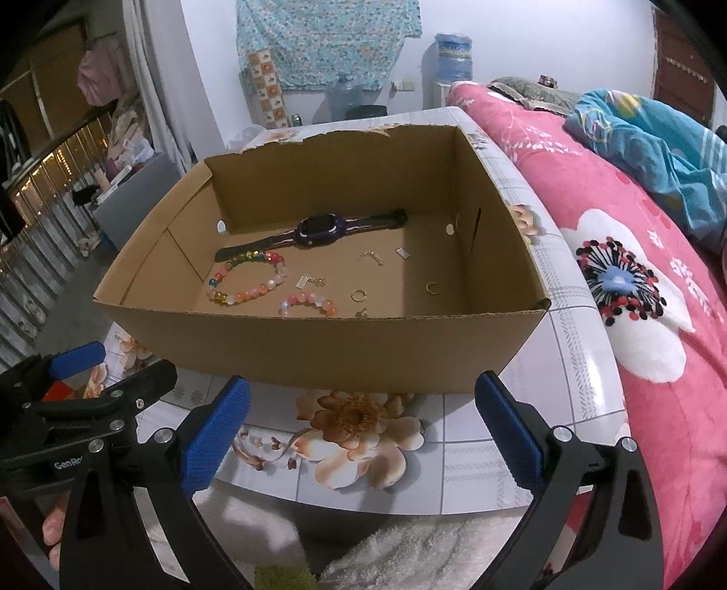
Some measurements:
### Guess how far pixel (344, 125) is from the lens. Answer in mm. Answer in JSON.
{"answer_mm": 600}

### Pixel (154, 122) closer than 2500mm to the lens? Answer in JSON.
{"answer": true}

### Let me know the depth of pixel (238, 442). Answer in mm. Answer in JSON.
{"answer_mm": 185}

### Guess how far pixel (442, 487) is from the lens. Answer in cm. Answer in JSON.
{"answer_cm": 15.1}

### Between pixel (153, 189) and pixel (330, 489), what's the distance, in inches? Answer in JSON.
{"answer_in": 68.0}

